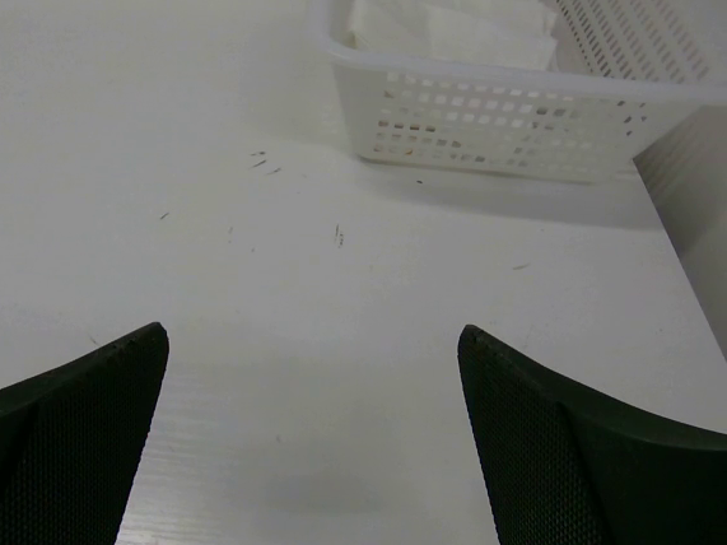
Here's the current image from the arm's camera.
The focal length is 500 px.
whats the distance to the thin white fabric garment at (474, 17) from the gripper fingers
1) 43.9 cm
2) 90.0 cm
1) 43.9 cm

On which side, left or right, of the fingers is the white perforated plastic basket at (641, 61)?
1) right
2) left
1) right

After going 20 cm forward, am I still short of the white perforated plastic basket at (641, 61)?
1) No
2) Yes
2) Yes

